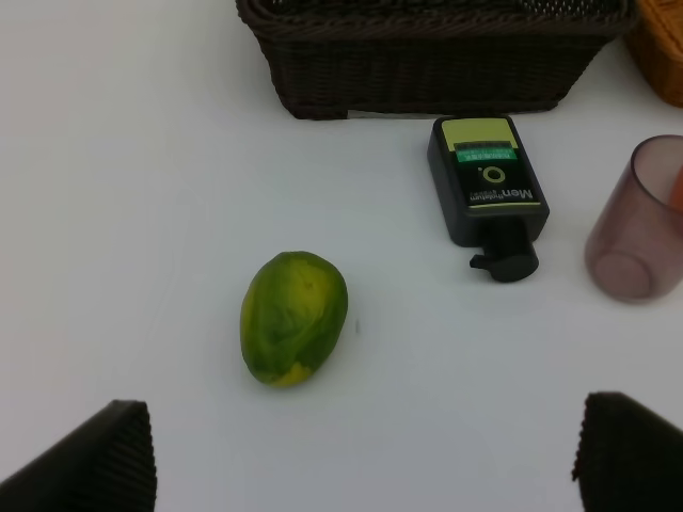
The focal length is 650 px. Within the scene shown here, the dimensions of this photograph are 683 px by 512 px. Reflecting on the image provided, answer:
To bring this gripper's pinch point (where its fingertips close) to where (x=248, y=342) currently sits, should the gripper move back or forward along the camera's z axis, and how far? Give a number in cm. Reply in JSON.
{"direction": "forward", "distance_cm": 23.6}

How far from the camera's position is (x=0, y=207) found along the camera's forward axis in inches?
17.95

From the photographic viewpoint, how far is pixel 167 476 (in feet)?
1.167

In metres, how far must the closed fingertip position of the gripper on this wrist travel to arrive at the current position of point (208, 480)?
0.261

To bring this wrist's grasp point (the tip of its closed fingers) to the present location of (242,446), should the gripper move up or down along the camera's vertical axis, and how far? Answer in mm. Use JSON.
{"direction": "down", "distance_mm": 75}

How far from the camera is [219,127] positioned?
52.0 centimetres

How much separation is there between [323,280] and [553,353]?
160 mm

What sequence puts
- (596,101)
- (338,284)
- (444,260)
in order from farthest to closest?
1. (596,101)
2. (444,260)
3. (338,284)

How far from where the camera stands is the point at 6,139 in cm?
49.5

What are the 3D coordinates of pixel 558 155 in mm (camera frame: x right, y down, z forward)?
(172, -86, 529)

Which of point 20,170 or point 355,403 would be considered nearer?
point 355,403

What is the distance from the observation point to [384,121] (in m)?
0.539

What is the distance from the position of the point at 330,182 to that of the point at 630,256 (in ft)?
0.708

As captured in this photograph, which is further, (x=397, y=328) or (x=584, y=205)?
(x=584, y=205)

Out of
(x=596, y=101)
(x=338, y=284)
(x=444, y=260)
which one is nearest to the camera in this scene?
(x=338, y=284)

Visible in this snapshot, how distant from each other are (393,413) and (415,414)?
0.013 meters

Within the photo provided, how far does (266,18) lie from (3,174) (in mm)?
221

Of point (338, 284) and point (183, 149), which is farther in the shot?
point (183, 149)

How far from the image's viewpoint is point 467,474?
1.207 ft

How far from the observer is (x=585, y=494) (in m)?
0.119

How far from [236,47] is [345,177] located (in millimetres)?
179

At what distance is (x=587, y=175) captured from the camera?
0.516 metres

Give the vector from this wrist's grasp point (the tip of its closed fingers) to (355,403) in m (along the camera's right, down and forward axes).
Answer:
(0.002, 0.056, 0.264)

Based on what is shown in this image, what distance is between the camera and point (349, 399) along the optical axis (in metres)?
0.389

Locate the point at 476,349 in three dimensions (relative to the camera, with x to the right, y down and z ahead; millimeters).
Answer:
(83, 57, 416)

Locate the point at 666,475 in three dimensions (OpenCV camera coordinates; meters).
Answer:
(0.045, 0.030, 0.092)

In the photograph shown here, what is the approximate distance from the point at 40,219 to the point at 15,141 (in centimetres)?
8.4
